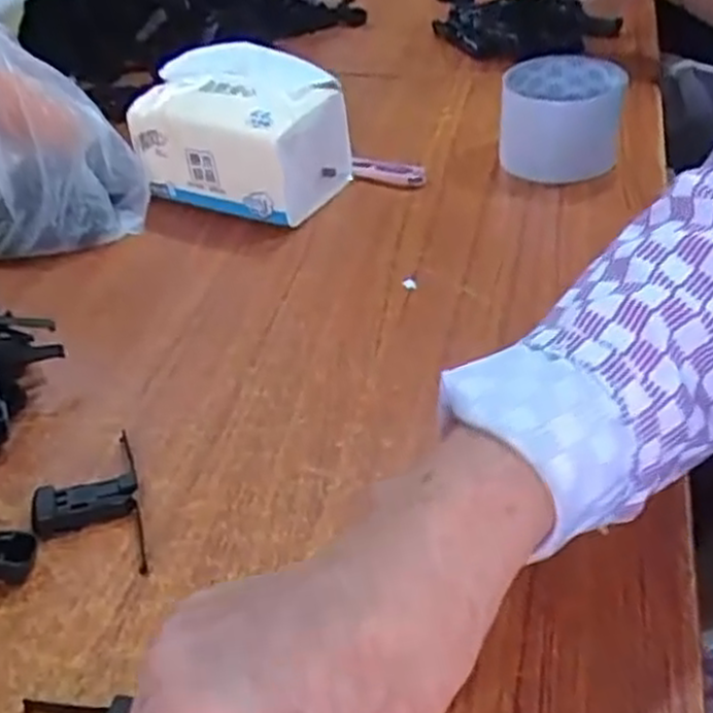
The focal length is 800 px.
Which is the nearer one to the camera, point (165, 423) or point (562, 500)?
point (562, 500)

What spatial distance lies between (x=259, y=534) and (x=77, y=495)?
0.280ft

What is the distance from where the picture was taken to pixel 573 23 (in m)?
0.786

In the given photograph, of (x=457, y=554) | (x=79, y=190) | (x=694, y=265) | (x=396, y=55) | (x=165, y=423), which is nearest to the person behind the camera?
(x=457, y=554)

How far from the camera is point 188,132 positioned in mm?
542

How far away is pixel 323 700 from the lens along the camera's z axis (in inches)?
7.69

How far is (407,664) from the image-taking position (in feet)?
0.676

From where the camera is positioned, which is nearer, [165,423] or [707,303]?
[707,303]

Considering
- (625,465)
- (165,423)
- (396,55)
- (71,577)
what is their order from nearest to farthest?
(625,465)
(71,577)
(165,423)
(396,55)

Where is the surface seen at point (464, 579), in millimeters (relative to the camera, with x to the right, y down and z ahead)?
(30, 62, 221)

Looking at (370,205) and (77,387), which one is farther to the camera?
(370,205)

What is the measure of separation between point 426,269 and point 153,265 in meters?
0.184

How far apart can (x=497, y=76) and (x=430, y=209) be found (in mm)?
233

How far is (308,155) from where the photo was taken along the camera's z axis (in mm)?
546

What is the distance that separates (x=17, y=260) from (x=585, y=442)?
1.419 ft

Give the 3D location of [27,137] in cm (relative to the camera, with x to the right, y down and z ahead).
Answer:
(-21.4, -14.2, 52.2)

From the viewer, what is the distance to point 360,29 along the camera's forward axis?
0.837m

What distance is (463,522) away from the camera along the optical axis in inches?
9.03

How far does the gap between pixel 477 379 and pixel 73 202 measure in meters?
0.367

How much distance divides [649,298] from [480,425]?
0.079 meters

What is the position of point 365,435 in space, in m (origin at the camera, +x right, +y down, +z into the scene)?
(0.004, 0.040, 0.399)

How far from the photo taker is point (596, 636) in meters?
0.309

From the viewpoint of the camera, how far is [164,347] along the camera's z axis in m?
0.465
